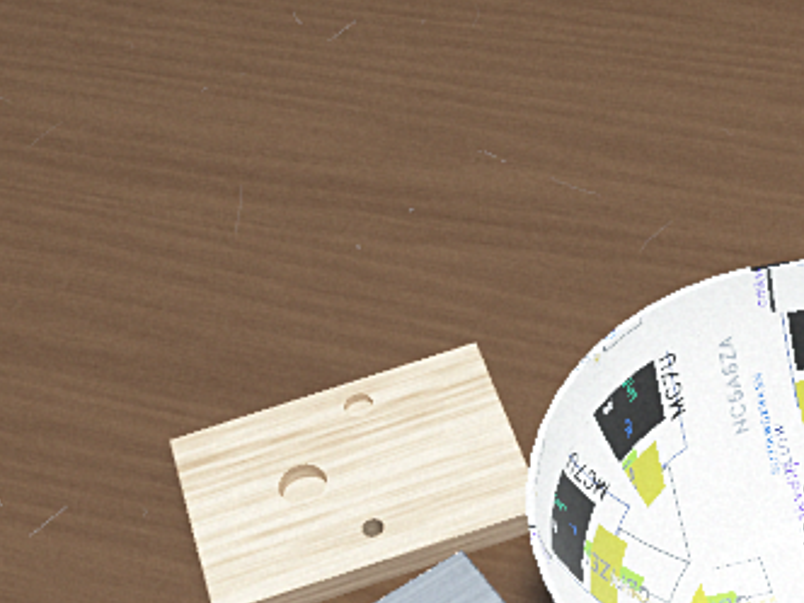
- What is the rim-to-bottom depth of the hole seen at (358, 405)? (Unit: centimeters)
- 0.4 cm
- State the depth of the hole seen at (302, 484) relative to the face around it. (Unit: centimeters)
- 0.7 cm
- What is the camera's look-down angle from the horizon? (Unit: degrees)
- 46 deg
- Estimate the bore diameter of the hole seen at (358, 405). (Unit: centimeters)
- 1.0 cm
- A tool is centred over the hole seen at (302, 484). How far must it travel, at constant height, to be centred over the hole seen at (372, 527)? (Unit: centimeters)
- 3.1 cm
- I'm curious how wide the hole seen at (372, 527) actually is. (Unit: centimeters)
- 0.7 cm
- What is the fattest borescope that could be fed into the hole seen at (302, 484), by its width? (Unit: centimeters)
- 1.6 cm
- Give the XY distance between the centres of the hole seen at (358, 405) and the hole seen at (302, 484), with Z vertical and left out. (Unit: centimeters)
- 3.6 cm
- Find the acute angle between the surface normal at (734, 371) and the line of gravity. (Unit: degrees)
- 68 deg
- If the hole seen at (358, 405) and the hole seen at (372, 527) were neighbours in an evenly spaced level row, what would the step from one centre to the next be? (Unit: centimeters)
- 5.2 cm
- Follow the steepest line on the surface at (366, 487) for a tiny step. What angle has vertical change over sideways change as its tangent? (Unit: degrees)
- 0 deg
